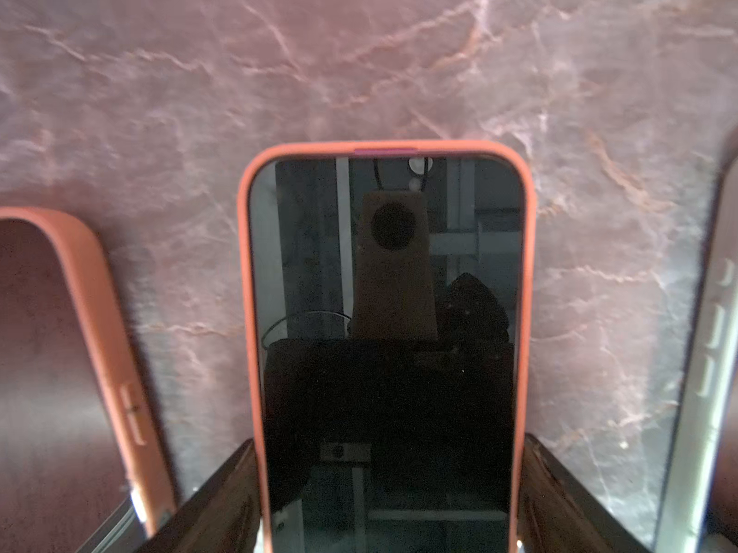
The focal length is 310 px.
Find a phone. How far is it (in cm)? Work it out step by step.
Position in the image: (445, 237)
Edges: (247, 348), (527, 345)
Span in pixels = √((527 − 247)² + (348 − 345)²) = 280 px
Physical span ≈ 7.9 cm
Depth = focal length × physical span / span in pixels = 310 × 7.9 / 280 = 8.7 cm
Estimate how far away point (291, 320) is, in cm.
8.7
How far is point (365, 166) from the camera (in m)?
0.082
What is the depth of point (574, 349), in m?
0.095
